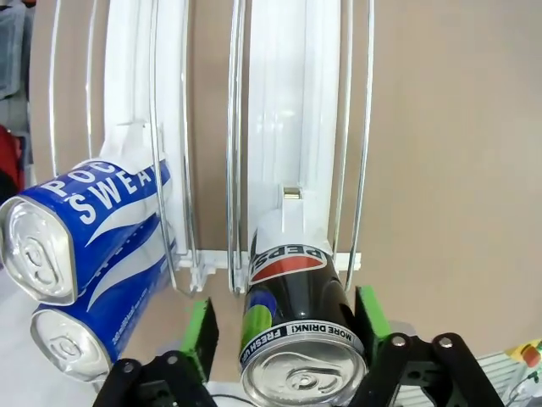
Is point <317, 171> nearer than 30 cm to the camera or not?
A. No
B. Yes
B

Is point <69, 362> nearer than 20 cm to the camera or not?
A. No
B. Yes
B

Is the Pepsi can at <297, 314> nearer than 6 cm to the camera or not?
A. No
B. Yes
A

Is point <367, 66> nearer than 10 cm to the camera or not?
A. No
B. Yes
A

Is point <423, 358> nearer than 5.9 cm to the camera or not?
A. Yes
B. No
B

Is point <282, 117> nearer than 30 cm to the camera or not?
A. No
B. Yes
B

